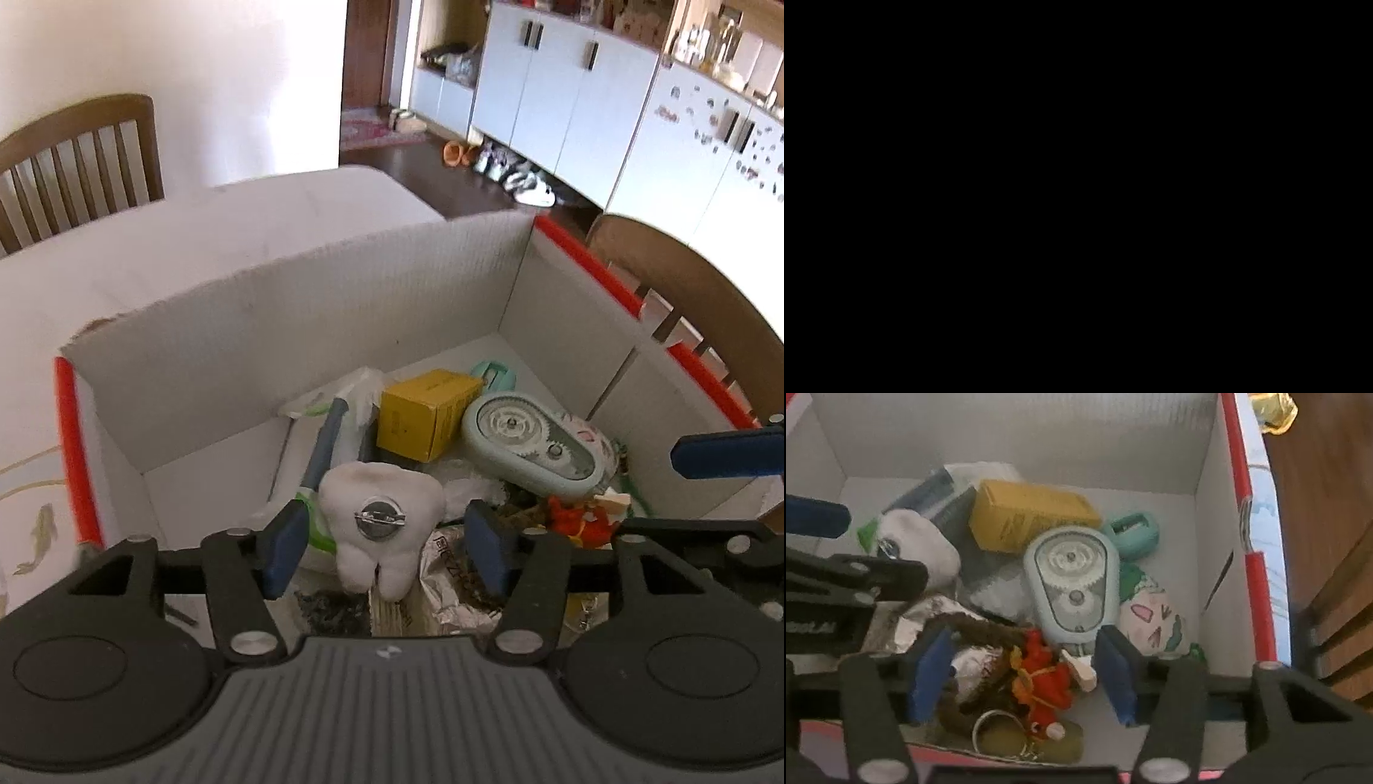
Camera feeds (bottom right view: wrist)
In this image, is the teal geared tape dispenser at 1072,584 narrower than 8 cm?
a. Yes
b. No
a
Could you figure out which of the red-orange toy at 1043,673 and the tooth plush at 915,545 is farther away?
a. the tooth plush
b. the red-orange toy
a
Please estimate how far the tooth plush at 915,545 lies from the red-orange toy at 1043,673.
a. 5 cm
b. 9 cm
b
